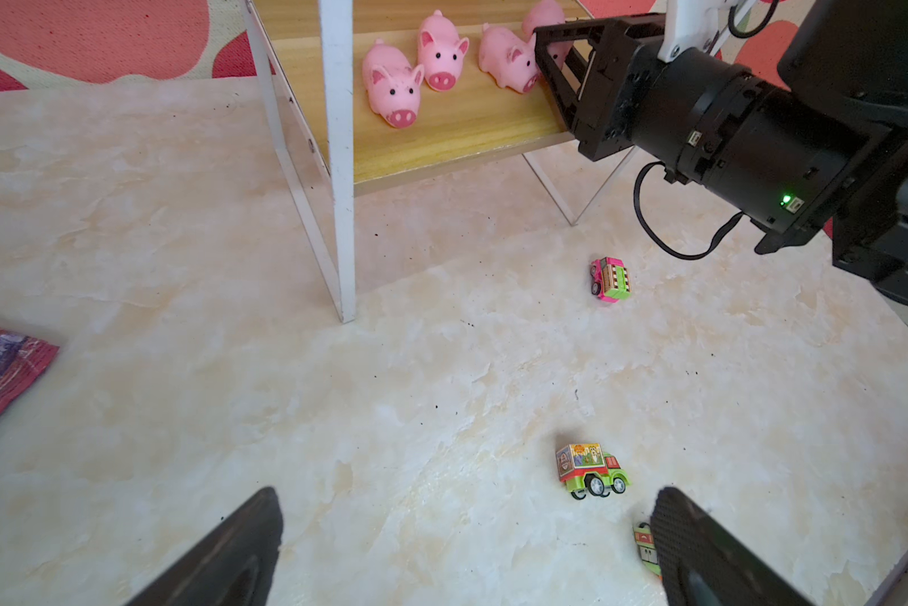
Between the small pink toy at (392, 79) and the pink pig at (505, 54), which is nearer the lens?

small pink toy

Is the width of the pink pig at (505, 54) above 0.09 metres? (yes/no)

no

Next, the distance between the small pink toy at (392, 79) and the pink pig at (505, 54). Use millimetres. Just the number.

91

